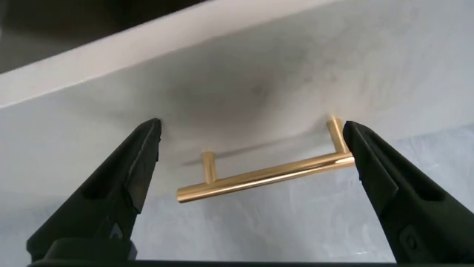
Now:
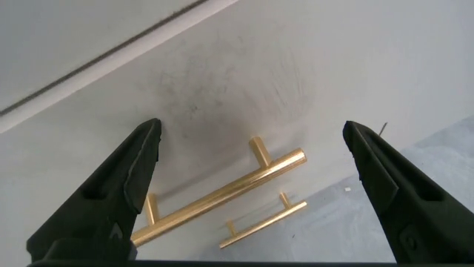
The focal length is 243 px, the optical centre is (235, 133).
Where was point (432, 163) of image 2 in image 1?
[442, 138]
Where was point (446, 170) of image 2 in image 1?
[452, 148]
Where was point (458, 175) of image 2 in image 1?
[463, 154]
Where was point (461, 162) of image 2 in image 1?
[470, 143]
